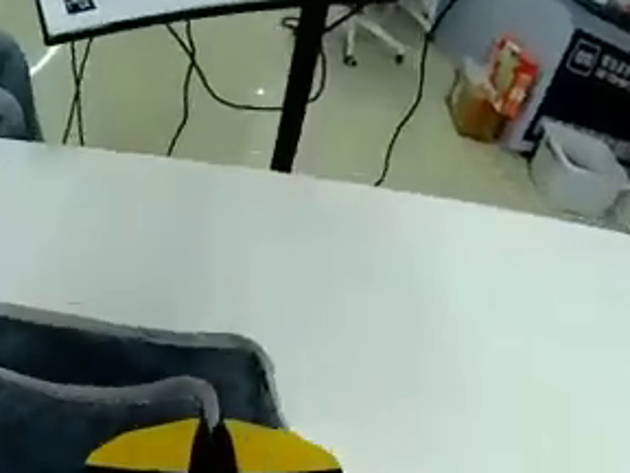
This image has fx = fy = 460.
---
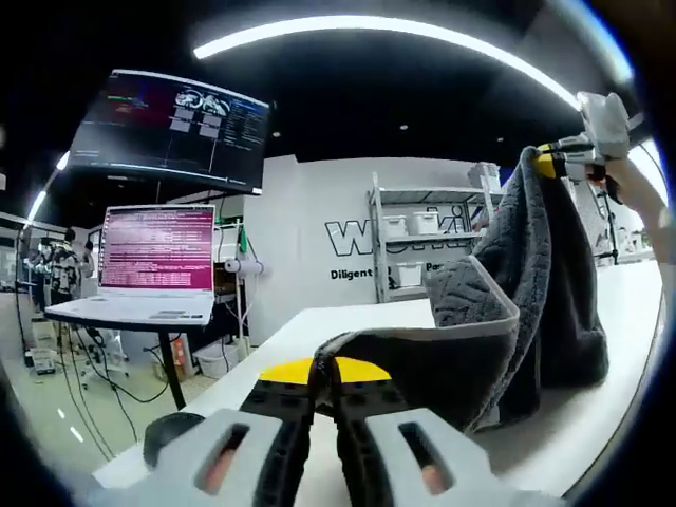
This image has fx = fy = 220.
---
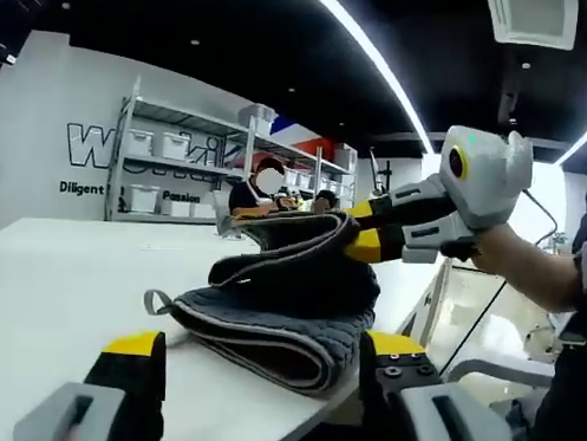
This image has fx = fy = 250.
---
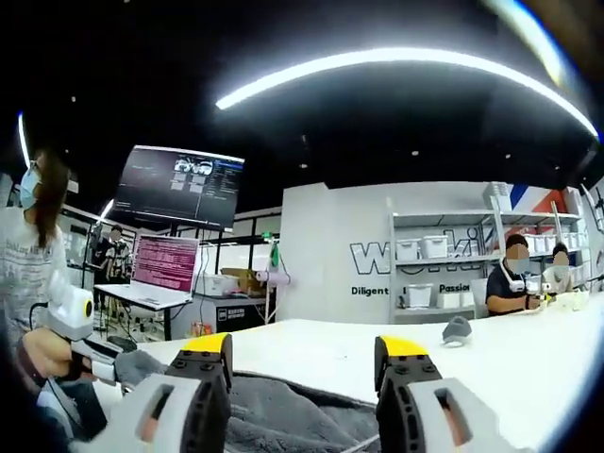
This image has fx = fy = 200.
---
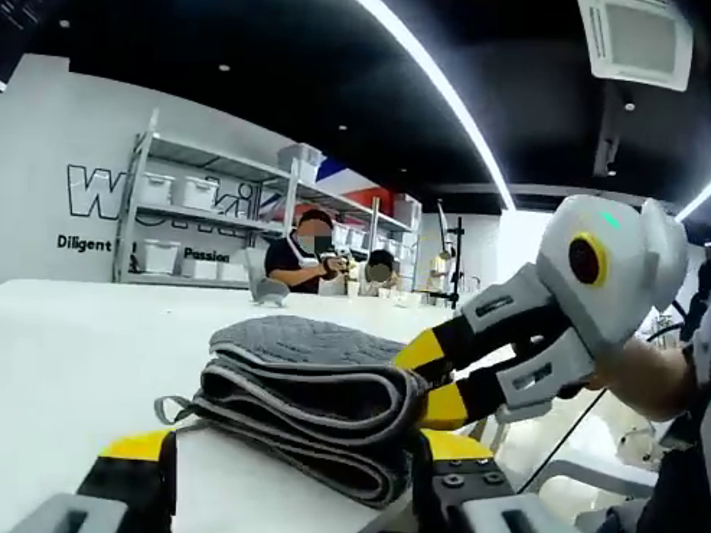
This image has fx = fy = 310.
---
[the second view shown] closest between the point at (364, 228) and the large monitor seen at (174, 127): large monitor seen at (174, 127)
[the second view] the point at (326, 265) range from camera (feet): 9
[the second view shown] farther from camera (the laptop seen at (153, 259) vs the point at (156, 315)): laptop seen at (153, 259)
